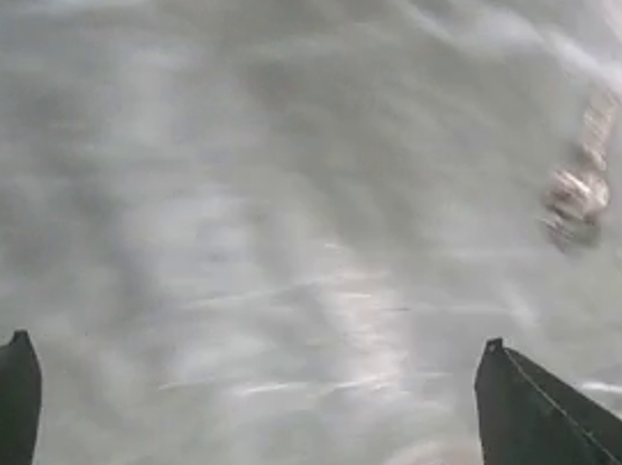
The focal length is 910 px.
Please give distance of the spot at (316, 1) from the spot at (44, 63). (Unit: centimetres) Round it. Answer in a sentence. Going straight from the spot at (316, 1) to the spot at (44, 63) covers 11 centimetres.
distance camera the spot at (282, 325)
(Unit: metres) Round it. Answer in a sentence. Seen from the camera, the spot at (282, 325) lies at a depth of 0.27 metres.
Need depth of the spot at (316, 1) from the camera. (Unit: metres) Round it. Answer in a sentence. The camera is separated from the spot at (316, 1) by 0.28 metres.
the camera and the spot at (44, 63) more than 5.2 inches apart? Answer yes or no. yes
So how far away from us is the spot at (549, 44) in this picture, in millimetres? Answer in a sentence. The distance from the camera to the spot at (549, 44) is 252 millimetres.
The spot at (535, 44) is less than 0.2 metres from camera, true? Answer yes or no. no
